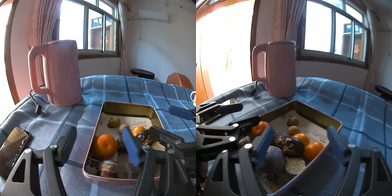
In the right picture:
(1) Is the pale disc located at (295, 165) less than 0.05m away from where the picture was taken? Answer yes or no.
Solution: No.
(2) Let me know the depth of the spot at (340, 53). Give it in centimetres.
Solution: Approx. 136.4cm.
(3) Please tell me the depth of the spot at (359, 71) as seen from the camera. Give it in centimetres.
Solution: Approx. 157.5cm.
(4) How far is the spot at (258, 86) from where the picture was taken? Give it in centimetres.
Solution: Approx. 43.4cm.
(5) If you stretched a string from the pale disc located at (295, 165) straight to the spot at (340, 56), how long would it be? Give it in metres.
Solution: Approx. 1.670m.
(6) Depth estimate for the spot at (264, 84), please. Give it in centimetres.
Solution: Approx. 46.2cm.
